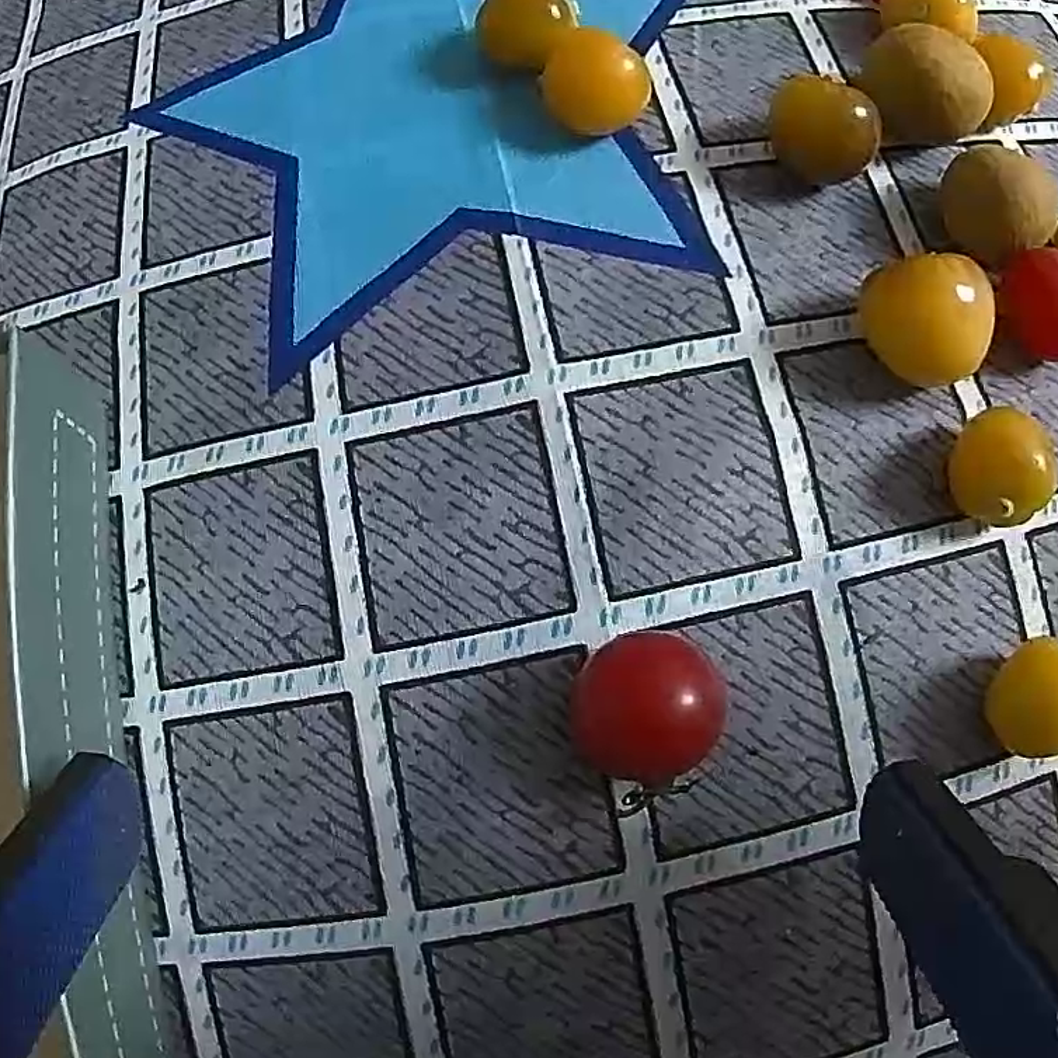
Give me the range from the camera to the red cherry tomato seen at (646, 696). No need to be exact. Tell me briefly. The camera is 12cm from the red cherry tomato seen at (646, 696).
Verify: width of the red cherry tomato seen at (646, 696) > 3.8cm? no
